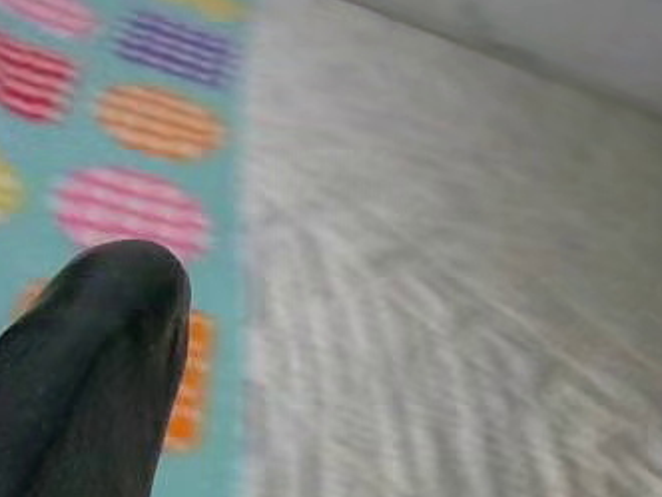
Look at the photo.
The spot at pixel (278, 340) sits 629 mm from the camera.
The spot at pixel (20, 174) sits 671 mm from the camera.
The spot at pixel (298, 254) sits 726 mm from the camera.
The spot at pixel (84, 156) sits 720 mm from the camera.
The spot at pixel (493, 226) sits 899 mm from the camera.
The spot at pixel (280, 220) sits 757 mm from the camera.
